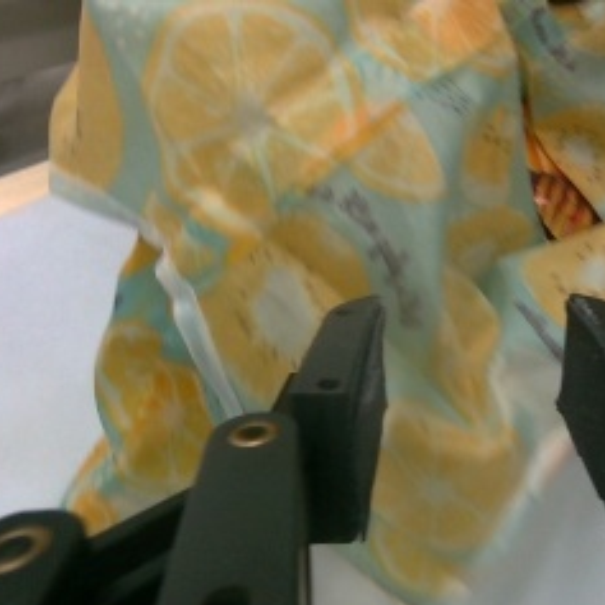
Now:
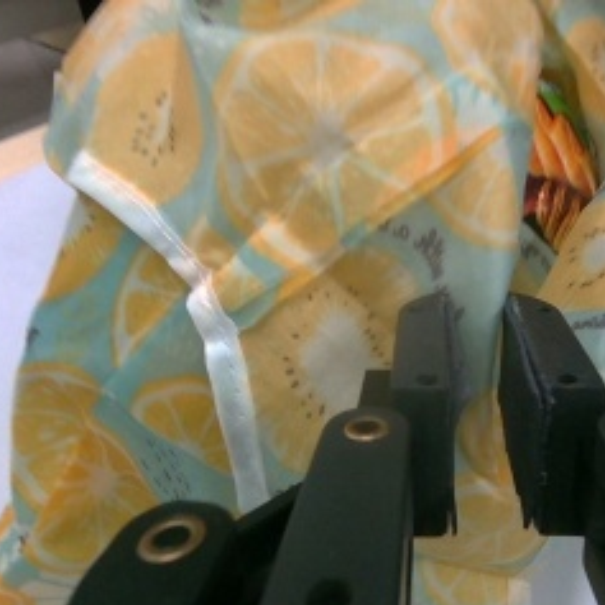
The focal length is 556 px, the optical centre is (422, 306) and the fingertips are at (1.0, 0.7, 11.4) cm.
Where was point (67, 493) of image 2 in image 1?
[145, 423]
